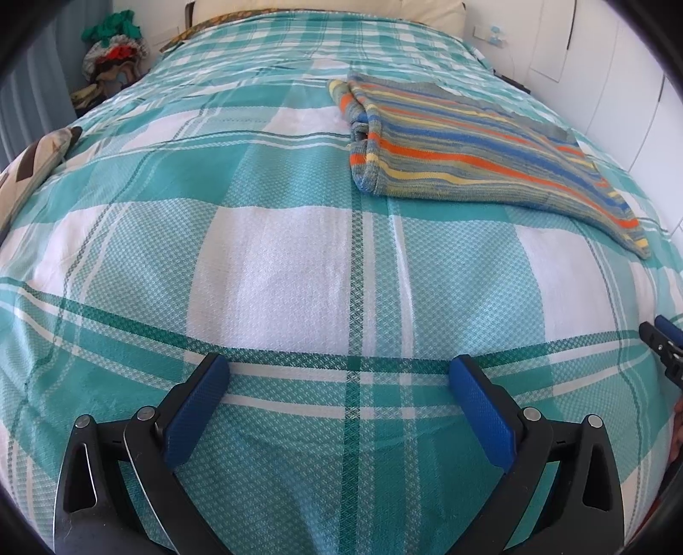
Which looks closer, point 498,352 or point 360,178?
point 498,352

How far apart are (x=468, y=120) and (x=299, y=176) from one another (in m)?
0.215

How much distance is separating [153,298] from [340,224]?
9.2 cm

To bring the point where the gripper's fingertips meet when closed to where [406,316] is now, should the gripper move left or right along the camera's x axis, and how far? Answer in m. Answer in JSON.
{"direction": "right", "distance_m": 0.026}

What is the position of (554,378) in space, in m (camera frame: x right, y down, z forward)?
(0.092, 0.040, 0.078)

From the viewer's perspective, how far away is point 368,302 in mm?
100

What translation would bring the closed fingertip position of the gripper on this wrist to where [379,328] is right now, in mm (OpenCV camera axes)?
(15, -18, -36)

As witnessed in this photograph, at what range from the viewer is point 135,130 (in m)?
0.211

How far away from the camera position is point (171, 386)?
0.078m

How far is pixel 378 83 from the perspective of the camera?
0.264 metres

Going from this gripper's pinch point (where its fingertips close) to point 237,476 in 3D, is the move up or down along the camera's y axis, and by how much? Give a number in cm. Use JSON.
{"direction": "down", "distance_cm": 2.7}

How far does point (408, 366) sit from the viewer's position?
8.7 centimetres

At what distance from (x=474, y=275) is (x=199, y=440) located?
127 mm

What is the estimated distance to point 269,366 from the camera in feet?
0.280

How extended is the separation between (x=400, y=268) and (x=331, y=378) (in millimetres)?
53

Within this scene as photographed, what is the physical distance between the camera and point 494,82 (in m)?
0.594

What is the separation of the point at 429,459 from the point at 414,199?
0.409ft

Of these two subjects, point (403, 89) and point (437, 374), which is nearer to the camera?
point (437, 374)

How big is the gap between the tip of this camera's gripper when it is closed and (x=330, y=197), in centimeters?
8.0

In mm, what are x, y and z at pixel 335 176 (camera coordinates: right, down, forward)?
(-2, -62, 145)

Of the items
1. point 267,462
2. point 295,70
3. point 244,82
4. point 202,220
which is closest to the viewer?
point 267,462

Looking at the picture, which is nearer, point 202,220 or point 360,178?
point 202,220

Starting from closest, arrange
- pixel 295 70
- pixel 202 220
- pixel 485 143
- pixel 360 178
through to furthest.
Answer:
pixel 202 220, pixel 360 178, pixel 485 143, pixel 295 70

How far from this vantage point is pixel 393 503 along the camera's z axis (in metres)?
0.060

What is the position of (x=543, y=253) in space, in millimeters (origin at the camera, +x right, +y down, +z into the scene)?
(117, -17, 117)

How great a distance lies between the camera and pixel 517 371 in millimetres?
83

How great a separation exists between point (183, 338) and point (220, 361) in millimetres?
21
